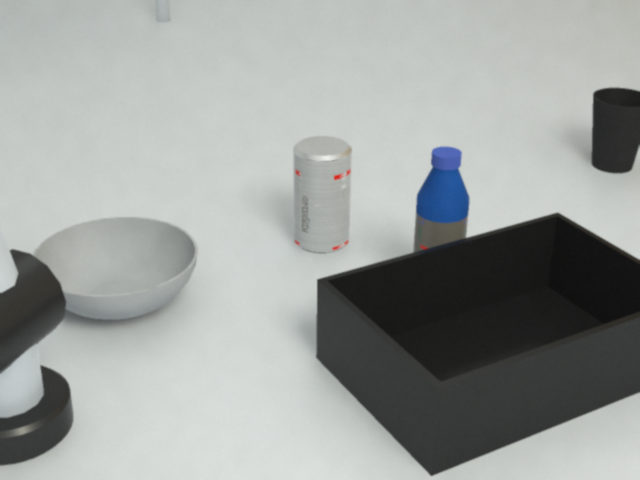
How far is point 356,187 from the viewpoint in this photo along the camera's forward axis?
4.264 feet

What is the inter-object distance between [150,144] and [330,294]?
0.61 meters

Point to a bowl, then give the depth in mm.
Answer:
(119, 265), 1089 mm

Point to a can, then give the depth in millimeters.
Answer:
[321, 193], 1100 millimeters

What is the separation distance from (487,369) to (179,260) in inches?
15.97

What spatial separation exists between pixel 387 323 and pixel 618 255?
236mm

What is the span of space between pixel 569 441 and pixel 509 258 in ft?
0.77

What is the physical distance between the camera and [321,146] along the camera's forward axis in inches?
43.55

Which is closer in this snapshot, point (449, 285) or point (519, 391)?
point (519, 391)

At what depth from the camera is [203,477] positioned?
0.81 m

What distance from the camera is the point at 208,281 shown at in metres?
1.08

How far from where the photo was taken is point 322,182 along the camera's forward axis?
3.588 feet

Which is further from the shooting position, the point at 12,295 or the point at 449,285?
the point at 449,285

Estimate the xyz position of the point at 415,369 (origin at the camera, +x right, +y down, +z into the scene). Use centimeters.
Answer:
(7.7, 10.4, 79.3)

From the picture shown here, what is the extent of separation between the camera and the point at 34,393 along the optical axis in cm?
82.4

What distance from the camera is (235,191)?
128.4cm

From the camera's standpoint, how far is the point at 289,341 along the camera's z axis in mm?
980

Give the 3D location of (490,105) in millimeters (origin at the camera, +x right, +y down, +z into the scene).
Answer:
(272, -215, 1578)

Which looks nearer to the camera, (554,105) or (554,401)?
(554,401)
